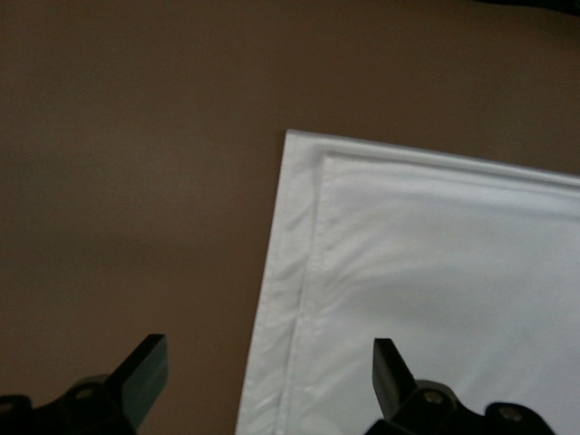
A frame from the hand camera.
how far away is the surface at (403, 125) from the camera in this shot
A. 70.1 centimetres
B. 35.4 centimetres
B.
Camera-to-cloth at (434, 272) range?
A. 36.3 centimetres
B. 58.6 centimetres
A.
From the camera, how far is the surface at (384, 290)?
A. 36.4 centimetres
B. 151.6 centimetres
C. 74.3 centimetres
A.
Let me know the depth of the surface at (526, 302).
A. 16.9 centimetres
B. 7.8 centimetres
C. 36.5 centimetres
C.
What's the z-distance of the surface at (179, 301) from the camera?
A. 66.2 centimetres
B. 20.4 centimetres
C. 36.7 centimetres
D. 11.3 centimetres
C.
